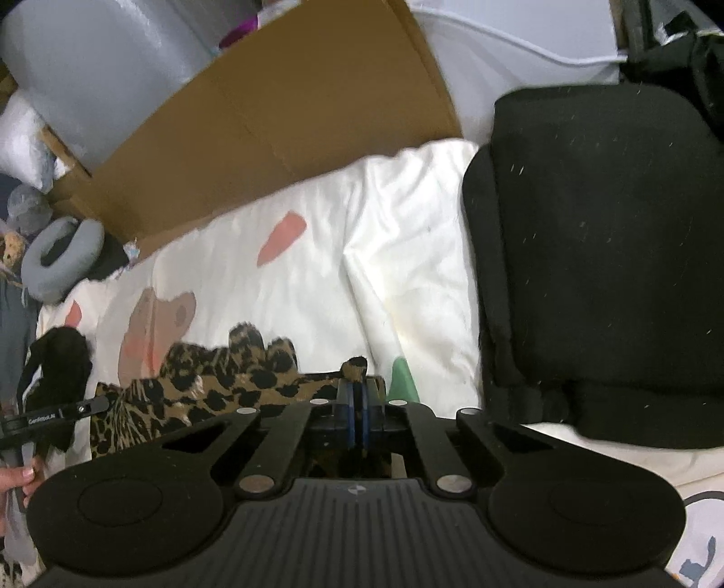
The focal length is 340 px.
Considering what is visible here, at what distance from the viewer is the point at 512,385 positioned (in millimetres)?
162

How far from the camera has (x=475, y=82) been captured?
26.0 cm

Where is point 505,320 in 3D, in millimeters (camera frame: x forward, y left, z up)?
(178, -80, -6)

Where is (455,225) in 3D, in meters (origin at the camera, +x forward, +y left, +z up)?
(0.243, -0.070, 0.063)

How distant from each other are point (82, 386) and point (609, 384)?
67.6cm

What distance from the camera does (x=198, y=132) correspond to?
39.3 centimetres

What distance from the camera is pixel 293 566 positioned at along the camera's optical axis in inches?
1.44

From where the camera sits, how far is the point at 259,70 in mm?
281

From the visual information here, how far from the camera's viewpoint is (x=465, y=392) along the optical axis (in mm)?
180

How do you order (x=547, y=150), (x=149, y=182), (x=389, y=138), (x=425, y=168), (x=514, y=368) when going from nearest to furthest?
(x=514, y=368) < (x=547, y=150) < (x=425, y=168) < (x=389, y=138) < (x=149, y=182)

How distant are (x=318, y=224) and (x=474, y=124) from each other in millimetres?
196

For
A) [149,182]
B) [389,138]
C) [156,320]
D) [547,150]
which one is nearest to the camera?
[547,150]

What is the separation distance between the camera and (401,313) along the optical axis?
0.23 meters

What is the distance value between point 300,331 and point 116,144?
2.031ft

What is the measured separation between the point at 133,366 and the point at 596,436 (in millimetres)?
488

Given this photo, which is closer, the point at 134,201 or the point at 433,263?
the point at 433,263

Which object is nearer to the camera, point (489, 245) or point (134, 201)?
point (489, 245)

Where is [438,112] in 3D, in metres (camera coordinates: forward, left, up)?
(0.291, -0.076, 0.197)

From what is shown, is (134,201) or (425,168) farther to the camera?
(134,201)

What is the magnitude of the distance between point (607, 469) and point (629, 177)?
20.0 cm

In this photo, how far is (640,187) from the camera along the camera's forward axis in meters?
0.15

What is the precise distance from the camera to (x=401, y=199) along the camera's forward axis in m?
0.28

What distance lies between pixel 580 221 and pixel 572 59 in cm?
19.3
